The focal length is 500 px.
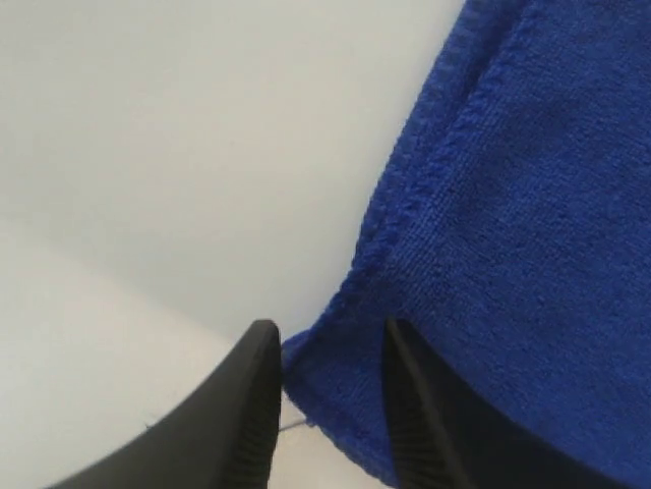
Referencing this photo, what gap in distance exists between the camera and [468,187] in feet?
0.428

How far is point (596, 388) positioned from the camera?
0.131m

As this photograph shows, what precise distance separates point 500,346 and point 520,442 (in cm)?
6.7

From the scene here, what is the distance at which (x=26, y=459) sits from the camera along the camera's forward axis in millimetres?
148

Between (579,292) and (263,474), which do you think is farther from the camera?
(579,292)

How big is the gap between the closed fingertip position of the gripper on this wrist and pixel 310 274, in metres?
0.027

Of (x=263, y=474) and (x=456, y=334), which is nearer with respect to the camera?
(x=263, y=474)

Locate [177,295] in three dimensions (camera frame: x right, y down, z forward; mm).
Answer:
(-41, 21, 142)

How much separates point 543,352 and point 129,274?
11.5 cm

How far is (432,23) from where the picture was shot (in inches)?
5.26

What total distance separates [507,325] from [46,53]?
149mm

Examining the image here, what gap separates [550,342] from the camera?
5.21 inches

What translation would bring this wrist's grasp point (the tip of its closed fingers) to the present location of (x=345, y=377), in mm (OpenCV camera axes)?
(4, 9, 12)

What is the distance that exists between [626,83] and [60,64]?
0.502 feet

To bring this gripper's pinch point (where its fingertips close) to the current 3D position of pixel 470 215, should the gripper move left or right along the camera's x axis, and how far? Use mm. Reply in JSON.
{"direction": "right", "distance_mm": 37}

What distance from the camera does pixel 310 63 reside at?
0.448ft

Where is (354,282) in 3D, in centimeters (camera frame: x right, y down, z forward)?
(0.8, 1.6, 13.0)

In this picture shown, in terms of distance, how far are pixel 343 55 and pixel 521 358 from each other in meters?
0.093

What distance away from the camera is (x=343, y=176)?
0.137 metres

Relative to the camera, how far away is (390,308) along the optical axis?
131mm

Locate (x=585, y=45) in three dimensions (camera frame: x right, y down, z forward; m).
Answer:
(0.067, -0.045, 0.129)

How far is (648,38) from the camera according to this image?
127mm

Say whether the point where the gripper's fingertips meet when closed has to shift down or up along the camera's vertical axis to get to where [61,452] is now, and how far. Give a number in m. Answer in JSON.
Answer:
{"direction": "down", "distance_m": 0.035}

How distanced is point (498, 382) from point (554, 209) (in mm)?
48

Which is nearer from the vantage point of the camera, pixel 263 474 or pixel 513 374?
pixel 263 474
